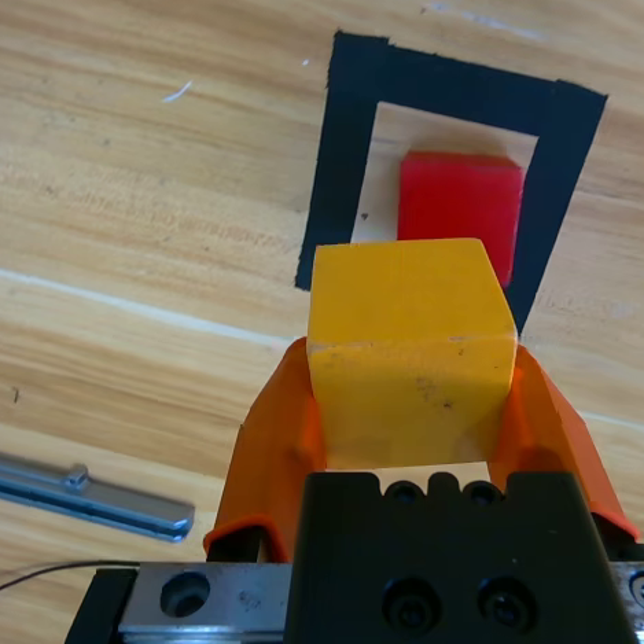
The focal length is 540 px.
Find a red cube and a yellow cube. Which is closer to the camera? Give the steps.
Red cube: at (460, 209), depth ≈ 17.7 cm
Yellow cube: at (409, 345), depth ≈ 11.2 cm
Comparison: 11.2 < 17.7
Closer to the camera: yellow cube
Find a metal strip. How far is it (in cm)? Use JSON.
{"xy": [67, 486], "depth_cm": 28.9}
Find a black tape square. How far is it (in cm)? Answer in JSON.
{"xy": [350, 150], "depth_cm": 21.3}
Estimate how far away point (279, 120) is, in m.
0.211
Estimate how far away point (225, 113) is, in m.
0.213
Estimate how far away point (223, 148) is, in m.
0.219
